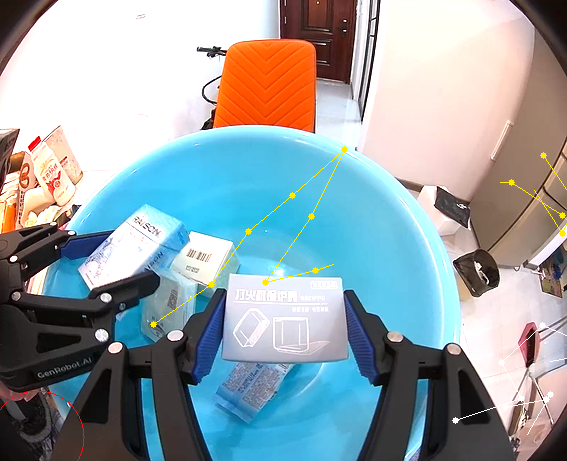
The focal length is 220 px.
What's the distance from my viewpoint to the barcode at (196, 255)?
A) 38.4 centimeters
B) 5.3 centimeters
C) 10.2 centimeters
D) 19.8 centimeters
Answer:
D
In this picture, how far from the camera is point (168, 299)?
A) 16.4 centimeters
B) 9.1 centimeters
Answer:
A
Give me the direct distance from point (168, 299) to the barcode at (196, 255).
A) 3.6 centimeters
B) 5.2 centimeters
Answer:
B
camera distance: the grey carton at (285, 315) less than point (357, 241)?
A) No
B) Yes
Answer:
B
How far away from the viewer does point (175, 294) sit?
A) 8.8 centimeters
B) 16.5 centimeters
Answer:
B
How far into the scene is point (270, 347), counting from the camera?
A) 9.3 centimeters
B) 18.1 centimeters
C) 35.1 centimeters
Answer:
A
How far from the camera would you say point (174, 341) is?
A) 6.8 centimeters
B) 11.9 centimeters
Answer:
A
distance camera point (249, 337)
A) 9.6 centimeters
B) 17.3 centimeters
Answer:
A
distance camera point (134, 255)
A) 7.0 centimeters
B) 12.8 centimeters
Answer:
B
